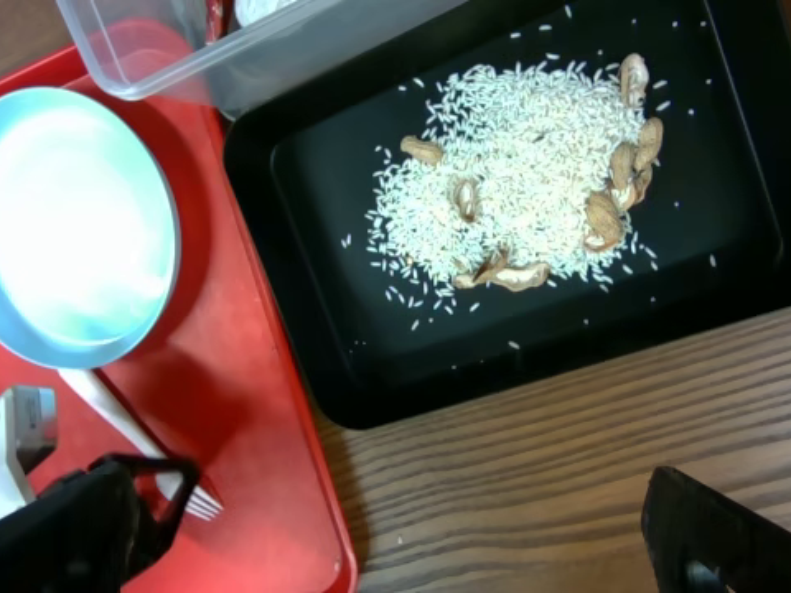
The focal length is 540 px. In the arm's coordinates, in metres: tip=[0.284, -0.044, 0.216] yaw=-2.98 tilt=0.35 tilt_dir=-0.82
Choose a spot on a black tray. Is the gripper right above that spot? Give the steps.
Black tray: pixel (758, 216)
Where the gripper would land: (467, 303)
Offset right in the picture ≈ 0.147 m
Offset up in the picture ≈ 0.051 m
Picture right, in the arm's axes = (cos(yaw), sin(yaw)) = (cos(-2.98), sin(-2.98)) = (-0.987, -0.161)
Picture up, in the arm's axes = (-sin(yaw), cos(yaw)) = (0.161, -0.987)
Move = offset right × picture right + offset up × picture up = 0.147 × (-0.987, -0.161) + 0.051 × (0.161, -0.987) = (-0.137, -0.074) m
Goal = tip + move = (0.284, -0.044) + (-0.137, -0.074) = (0.147, -0.118) m
Distance to move = √((-0.137)² + (-0.074)²) = 0.156 m
Lined up (within 0.02 m)? 0.156 ≥ 0.02, so no
